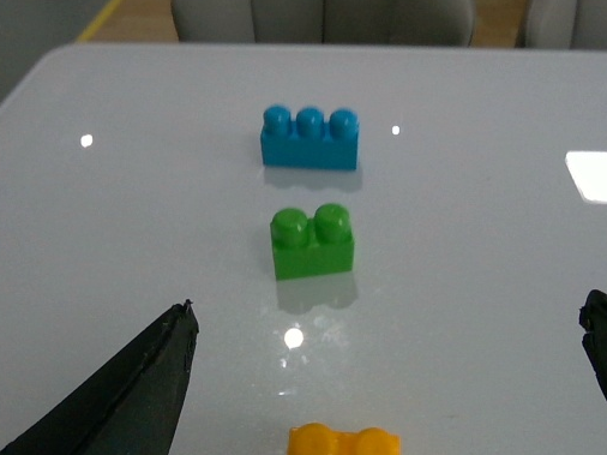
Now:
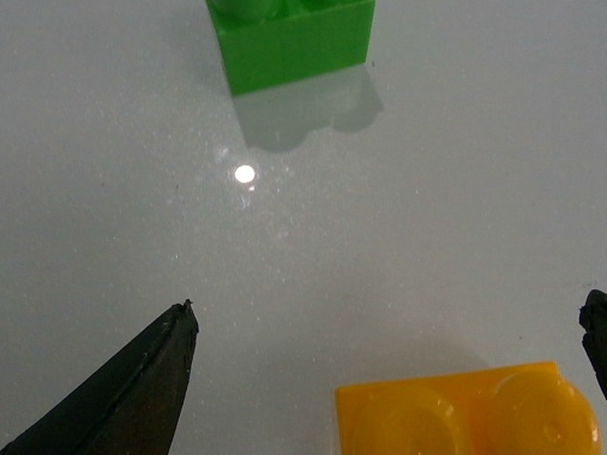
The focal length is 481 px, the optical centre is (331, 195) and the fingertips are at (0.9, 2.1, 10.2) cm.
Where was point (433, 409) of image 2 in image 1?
[326, 434]
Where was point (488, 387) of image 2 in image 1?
[356, 434]
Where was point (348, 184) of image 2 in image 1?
[328, 337]
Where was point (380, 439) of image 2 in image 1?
[299, 440]
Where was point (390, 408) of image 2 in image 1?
[307, 430]
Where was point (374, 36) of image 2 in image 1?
[357, 258]
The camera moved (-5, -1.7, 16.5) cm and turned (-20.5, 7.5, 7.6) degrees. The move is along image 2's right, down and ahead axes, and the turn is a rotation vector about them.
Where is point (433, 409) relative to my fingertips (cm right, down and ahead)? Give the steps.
Match in image 1: (326, 434)
Lens distortion: small
Corrected for the turn = (326, 434) rotated by (20.5, -7.5, -7.6) degrees = (284, 249)
Shift in y = 249 − 409 = -160 px
Pixels from centre = 249 − 195 = 54 px
Depth = (focal length × move down − pixels from centre × move ahead) / shift = (481 × (-1.7) − 54 × 16.5) / (-160) = (-817.7 − 891) / (-160) = -1708.7 / (-160) = 10.7 cm
Right of the camera = (x − centre x) × depth / focal length = (433 − 331) × 10.7 / 481 = 2.3 cm
Down from the camera = (y − centre y) × depth / focal length = (409 − 195) × 10.7 / 481 = 4.8 cm
From the fingertips = (right, down, depth) − fingertips = (2.3, 4.8, 10.7) − (0.9, 2.1, 10.2) = (1.4, 2.7, 0.5) cm
Between the fingers? no
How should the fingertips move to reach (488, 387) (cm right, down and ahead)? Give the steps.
Match in image 1: (356, 434)
Lens distortion: small
Corrected for the turn = (356, 434) rotated by (20.5, -7.5, -7.6) degrees = (311, 244)
Shift in x = 311 − 488 = -177 px
Pixels from centre = 311 − 331 = -20 px
Depth = (focal length × move right − pixels from centre × move ahead) / shift = (481 × (-5) − (-20) × 16.5) / (-177) = (-2405 − (-330)) / (-177) = -2075 / (-177) = 11.7 cm
Right of the camera = (x − centre x) × depth / focal length = (488 − 331) × 11.7 / 481 = 3.8 cm
Down from the camera = (y − centre y) × depth / focal length = (387 − 195) × 11.7 / 481 = 4.7 cm
From the fingertips = (right, down, depth) − fingertips = (3.8, 4.7, 11.7) − (0.9, 2.1, 10.2) = (2.9, 2.6, 1.5) cm
Between the fingers? no
